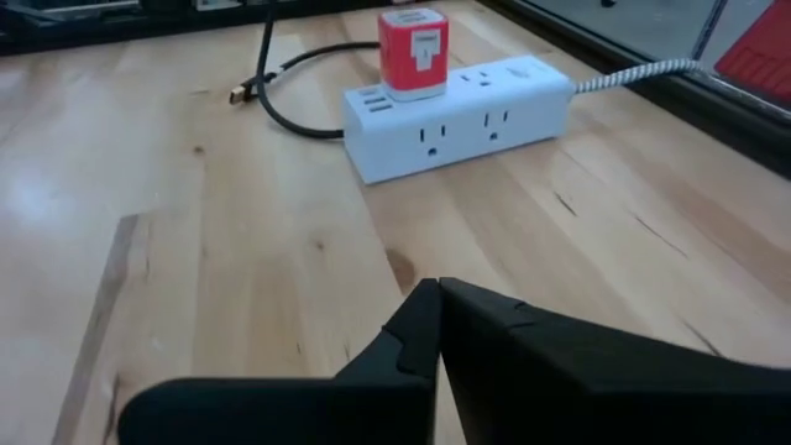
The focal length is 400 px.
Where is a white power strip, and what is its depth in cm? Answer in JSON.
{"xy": [501, 109], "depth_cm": 22.8}
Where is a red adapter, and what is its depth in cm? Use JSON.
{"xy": [413, 29], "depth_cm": 19.2}
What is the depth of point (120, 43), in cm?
43.2
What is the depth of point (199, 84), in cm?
34.5
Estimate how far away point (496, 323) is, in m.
0.068
